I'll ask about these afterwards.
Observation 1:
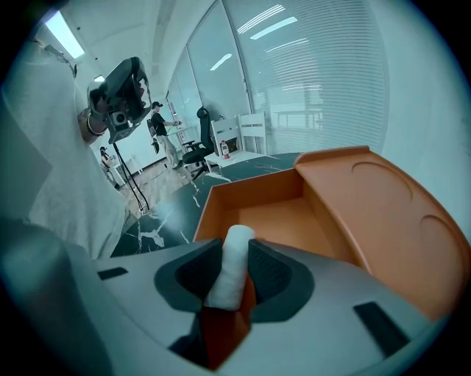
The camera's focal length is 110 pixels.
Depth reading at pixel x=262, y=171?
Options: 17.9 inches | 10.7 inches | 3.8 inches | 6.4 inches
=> 10.7 inches
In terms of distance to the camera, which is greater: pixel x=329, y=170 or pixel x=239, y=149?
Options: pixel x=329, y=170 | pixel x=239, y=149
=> pixel x=239, y=149
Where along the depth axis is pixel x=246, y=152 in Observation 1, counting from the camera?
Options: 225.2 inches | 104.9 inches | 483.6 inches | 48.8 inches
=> 48.8 inches
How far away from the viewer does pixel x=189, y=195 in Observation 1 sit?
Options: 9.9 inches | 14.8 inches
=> 9.9 inches
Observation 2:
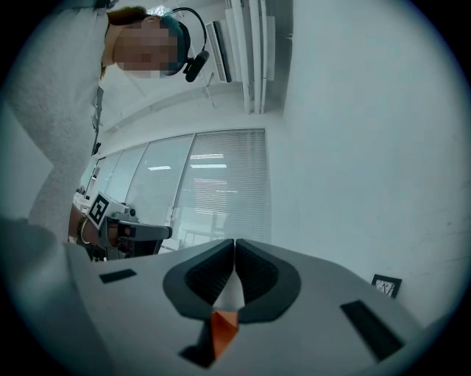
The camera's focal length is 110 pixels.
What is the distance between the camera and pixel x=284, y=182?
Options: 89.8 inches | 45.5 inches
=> 45.5 inches
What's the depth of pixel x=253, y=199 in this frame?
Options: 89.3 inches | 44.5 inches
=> 44.5 inches
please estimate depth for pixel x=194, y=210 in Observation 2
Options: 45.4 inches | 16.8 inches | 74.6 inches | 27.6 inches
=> 45.4 inches
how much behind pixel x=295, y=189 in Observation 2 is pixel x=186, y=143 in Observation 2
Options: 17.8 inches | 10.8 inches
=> 17.8 inches
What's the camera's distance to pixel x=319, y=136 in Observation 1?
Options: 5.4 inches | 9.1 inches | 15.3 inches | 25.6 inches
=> 25.6 inches
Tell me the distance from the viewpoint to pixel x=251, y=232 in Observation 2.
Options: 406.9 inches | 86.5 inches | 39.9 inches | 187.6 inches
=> 39.9 inches
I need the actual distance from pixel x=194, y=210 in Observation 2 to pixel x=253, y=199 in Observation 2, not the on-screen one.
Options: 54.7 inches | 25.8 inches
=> 25.8 inches
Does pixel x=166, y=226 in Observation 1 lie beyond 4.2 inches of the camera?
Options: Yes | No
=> Yes
